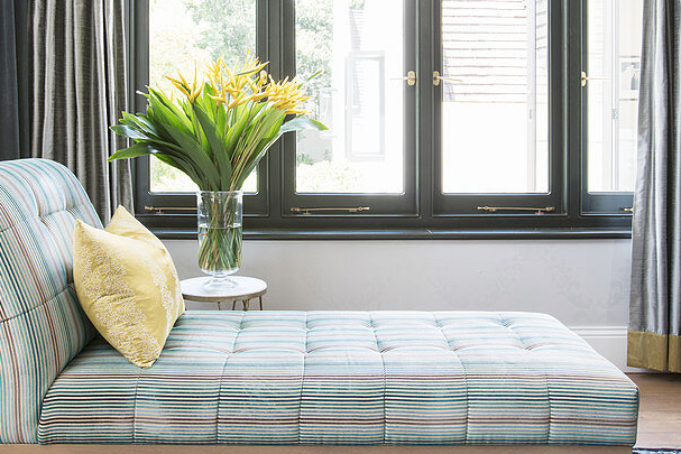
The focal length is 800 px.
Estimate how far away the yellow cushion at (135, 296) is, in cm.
187.5
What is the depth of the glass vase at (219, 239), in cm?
248.8
